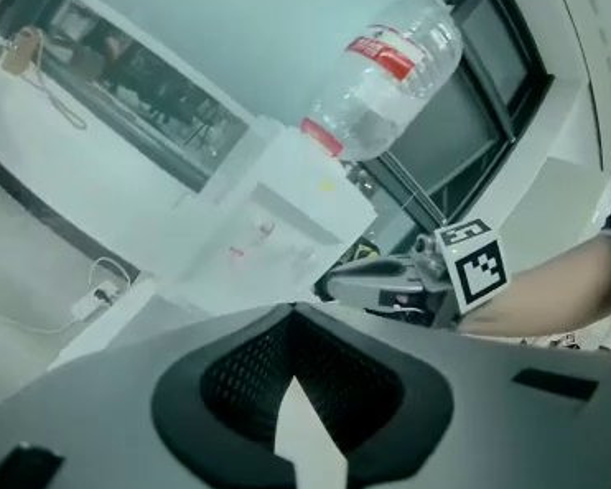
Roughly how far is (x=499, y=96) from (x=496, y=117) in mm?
138

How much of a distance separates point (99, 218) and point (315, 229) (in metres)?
0.758

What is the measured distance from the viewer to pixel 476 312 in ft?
0.906

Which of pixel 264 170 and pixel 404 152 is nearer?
pixel 264 170

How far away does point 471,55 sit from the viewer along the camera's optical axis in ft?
3.151

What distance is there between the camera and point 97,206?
0.686 meters

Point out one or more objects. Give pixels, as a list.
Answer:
- white water dispenser (267,206)

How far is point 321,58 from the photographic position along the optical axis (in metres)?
0.926

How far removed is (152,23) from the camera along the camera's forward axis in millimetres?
663

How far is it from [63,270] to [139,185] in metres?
0.403

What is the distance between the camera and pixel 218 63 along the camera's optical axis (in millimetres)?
831

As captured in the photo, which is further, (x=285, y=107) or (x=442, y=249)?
(x=285, y=107)

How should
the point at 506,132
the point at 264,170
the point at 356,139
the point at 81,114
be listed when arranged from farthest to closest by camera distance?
the point at 506,132
the point at 81,114
the point at 356,139
the point at 264,170

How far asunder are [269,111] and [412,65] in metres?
0.739

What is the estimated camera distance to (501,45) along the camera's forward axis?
43.66 inches

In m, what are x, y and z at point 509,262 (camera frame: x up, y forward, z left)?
(-0.141, 1.147, -1.064)

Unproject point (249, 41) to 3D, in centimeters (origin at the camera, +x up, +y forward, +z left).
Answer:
(84.9, 81.4, 23.0)

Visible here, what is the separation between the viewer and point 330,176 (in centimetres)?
45.0
